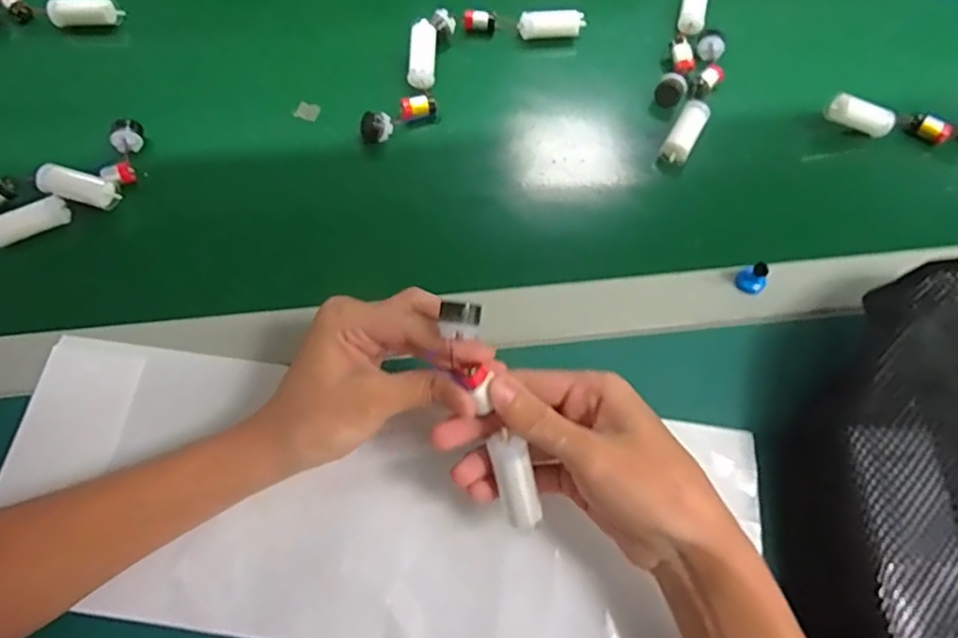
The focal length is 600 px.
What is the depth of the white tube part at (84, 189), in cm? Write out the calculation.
Opposite edges: (35, 174), (121, 199)
Actual size ≈ 6.5 cm
Size in the image = √((121 - 35)² + (199 - 174)²) = 90 px
Depth = focal length · actual size / size in the image = 600 · 6.5 / 90 = 43.3 cm
